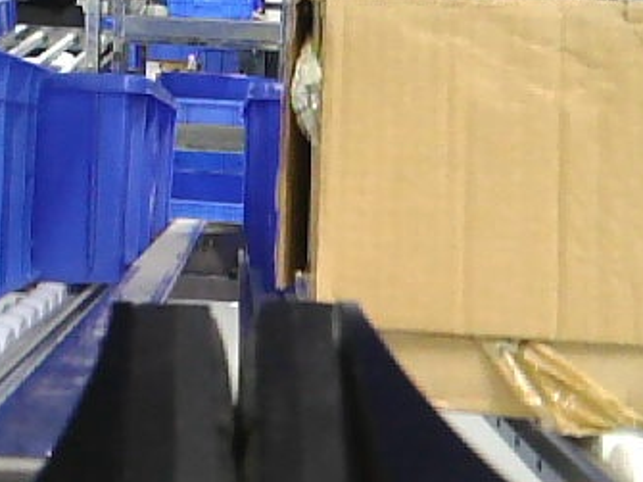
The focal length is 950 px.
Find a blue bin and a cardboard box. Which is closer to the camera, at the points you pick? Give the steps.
Blue bin: pixel (104, 123), depth ≈ 75.5 cm
Cardboard box: pixel (599, 181), depth ≈ 42.2 cm
Comparison: 42.2 < 75.5
Closer to the camera: cardboard box
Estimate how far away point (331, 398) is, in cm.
9.5
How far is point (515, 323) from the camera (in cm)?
42.0
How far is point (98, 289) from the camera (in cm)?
79.7
